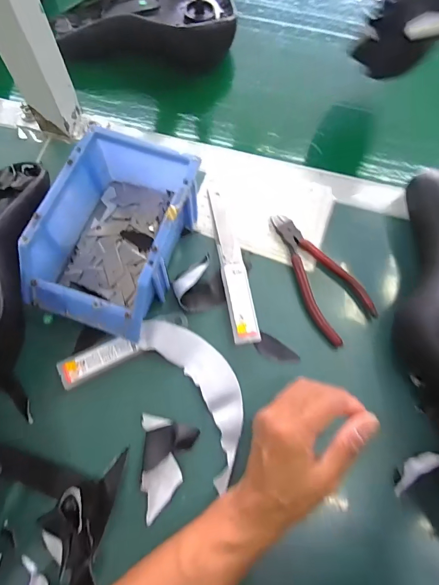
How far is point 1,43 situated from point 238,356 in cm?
37.3

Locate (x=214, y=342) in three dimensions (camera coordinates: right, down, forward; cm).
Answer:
(-0.5, 4.9, 37.2)

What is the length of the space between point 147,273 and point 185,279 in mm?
66

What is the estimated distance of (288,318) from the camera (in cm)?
38.4

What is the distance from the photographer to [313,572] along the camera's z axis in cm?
37.8

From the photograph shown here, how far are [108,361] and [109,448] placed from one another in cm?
7.7

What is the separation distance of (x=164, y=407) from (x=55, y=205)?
0.211 m

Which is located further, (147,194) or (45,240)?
(147,194)

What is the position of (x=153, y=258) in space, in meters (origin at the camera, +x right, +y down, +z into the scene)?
(-0.056, -0.029, 0.319)

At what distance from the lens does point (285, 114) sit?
24.77 inches

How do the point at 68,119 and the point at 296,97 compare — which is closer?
the point at 68,119

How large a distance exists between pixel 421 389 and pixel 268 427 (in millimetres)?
173

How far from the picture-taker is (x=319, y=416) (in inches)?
10.81

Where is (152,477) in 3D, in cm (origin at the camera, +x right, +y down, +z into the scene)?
(-5.8, 16.0, 32.5)

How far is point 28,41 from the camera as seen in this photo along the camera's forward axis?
1.126ft

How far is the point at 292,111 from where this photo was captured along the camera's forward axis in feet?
2.047

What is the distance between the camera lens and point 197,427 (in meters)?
0.341

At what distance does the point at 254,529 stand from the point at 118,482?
12.4 centimetres

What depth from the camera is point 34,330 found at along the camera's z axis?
14.29 inches

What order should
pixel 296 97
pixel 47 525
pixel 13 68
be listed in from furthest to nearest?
pixel 296 97 → pixel 13 68 → pixel 47 525

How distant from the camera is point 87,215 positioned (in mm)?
401

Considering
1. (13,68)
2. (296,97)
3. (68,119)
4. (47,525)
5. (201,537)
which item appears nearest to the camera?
(201,537)
